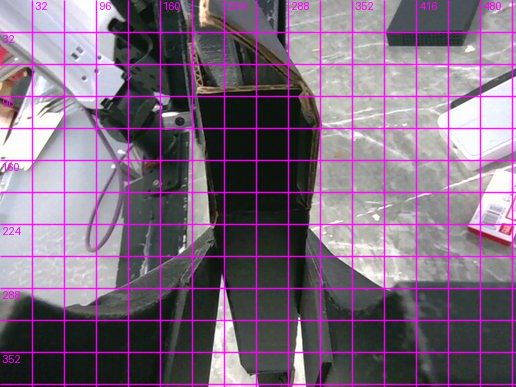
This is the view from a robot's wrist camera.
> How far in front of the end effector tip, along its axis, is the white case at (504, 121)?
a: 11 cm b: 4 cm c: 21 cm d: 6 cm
c
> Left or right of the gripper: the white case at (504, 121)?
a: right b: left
a
